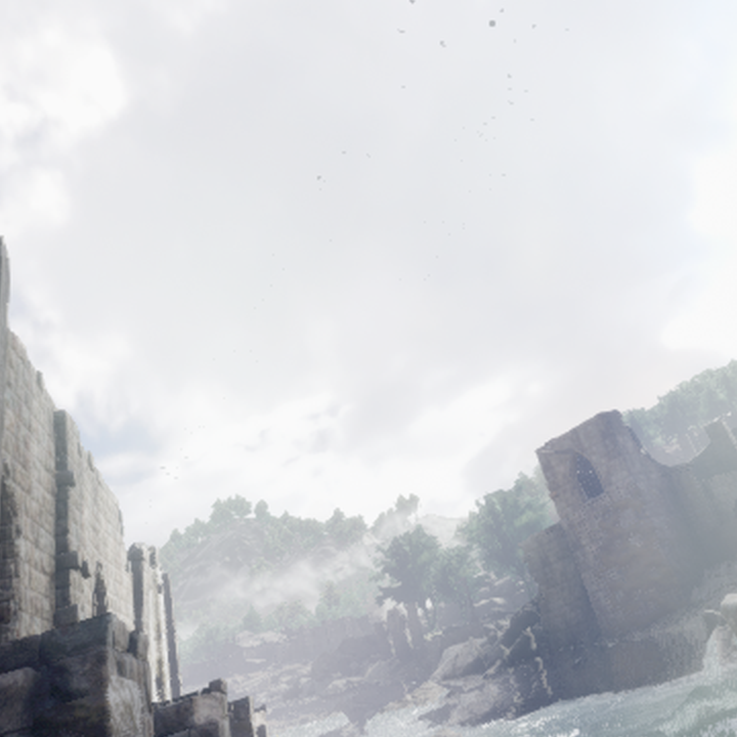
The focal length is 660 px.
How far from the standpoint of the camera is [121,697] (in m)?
6.88

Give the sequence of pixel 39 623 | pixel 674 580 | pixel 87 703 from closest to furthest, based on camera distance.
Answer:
1. pixel 87 703
2. pixel 39 623
3. pixel 674 580

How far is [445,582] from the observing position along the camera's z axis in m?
77.7

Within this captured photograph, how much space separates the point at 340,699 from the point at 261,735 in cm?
4069

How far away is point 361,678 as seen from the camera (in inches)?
2789

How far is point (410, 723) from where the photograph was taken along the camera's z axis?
40.5 m

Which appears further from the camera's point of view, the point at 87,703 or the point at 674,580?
the point at 674,580

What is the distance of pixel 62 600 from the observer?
15.5 metres

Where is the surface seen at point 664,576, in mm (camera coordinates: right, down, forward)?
(16557, 11204, 35981)

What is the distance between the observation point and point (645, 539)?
36.9 meters

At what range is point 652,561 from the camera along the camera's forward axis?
36.6 metres

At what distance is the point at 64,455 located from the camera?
16.7 m

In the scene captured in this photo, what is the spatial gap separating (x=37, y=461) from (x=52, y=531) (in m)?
1.67

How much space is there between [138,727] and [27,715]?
1.31 metres

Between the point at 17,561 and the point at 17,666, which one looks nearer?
the point at 17,666

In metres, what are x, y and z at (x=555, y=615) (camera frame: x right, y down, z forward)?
(12.44, 15.40, 43.34)

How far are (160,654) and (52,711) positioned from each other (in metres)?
24.4

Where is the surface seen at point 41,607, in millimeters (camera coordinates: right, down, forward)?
(-6066, 4394, 14722)

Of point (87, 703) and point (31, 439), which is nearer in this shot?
point (87, 703)

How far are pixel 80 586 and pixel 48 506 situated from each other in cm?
211

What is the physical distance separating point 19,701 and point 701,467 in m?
46.8

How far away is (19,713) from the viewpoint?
6.25 meters

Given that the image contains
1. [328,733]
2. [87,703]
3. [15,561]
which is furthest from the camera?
[328,733]
